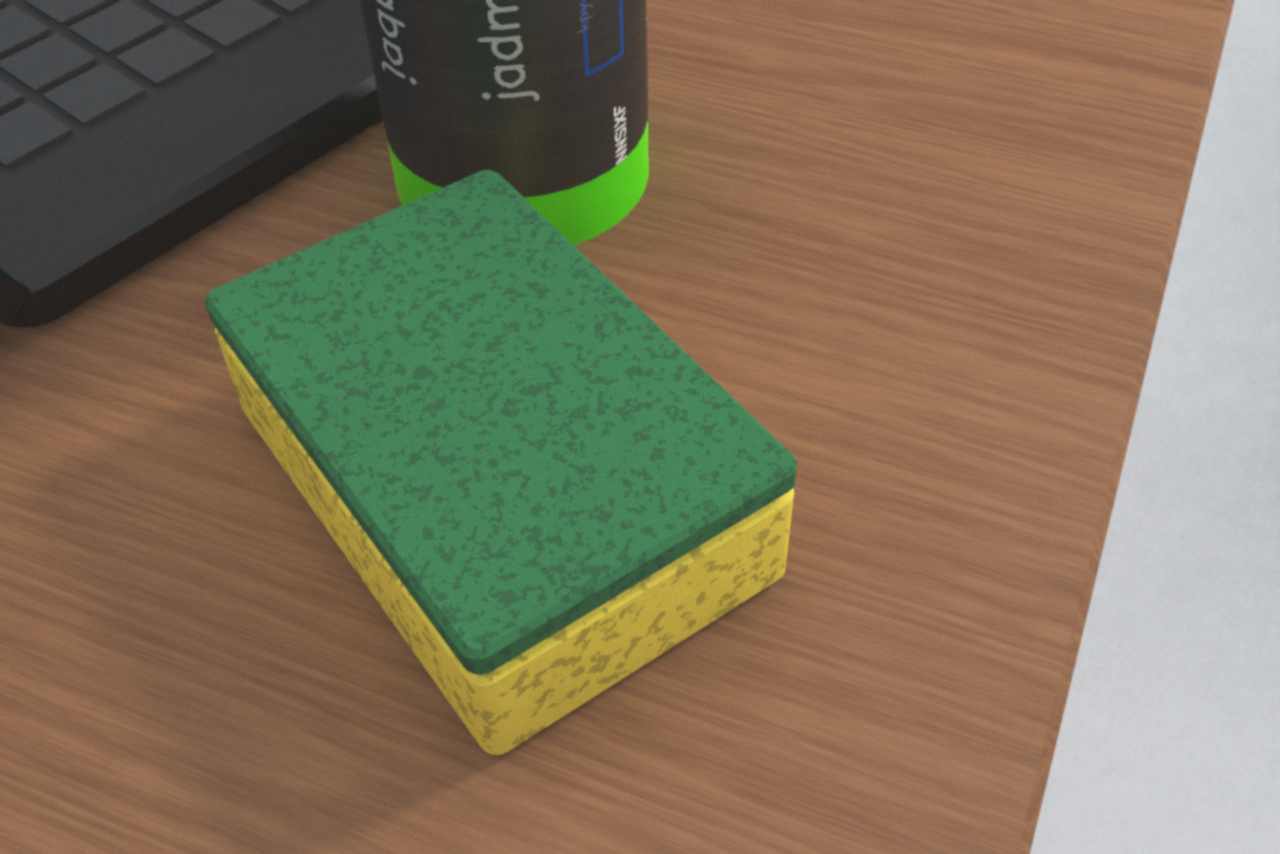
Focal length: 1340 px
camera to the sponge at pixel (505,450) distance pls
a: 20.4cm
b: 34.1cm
a
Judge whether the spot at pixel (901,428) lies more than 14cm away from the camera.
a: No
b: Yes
b
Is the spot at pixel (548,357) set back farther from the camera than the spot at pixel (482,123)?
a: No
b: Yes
a
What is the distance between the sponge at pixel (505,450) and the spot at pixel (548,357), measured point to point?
2.0cm
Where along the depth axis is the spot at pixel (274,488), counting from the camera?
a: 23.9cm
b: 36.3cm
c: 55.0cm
a
